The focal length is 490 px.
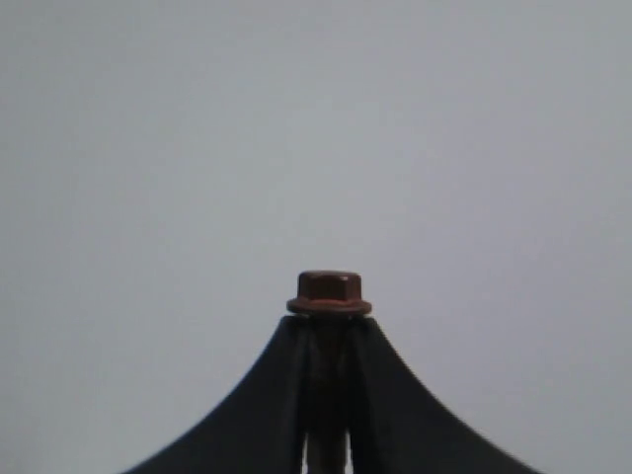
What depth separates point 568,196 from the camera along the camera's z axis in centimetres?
41.4

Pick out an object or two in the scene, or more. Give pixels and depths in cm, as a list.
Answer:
- rust-brown bolt (328, 292): 11.3 cm

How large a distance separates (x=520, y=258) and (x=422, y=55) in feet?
0.634

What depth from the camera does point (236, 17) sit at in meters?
0.436

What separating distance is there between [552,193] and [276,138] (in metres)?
0.240

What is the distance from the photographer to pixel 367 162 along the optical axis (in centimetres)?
42.4

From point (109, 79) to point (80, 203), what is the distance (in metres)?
0.114

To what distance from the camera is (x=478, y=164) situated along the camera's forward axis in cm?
41.9

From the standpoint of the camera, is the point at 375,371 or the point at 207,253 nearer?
the point at 375,371

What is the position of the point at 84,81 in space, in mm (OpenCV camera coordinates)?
(-207, -120, 439)

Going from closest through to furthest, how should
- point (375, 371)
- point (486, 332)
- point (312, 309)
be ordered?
point (375, 371)
point (312, 309)
point (486, 332)

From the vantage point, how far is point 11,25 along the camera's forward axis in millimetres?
445

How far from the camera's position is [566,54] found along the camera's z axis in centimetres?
42.1

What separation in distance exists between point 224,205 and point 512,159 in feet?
0.822

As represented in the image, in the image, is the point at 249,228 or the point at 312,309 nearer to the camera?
the point at 312,309

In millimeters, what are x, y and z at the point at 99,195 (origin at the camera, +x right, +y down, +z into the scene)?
(-192, -18, 433)

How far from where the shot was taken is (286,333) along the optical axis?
103mm

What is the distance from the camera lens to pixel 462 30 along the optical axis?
0.426 meters
